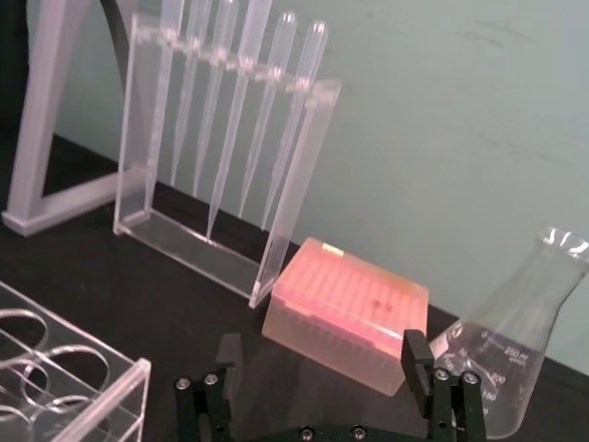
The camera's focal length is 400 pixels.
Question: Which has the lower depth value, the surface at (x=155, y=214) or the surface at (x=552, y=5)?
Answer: The surface at (x=155, y=214).

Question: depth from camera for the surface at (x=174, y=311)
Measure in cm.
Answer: Approx. 31.0 cm.

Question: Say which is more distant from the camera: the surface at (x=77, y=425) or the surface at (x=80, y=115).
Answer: The surface at (x=80, y=115).

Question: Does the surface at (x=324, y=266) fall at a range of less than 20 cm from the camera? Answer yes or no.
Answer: No.

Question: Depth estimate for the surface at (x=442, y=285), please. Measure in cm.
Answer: Approx. 73.2 cm.

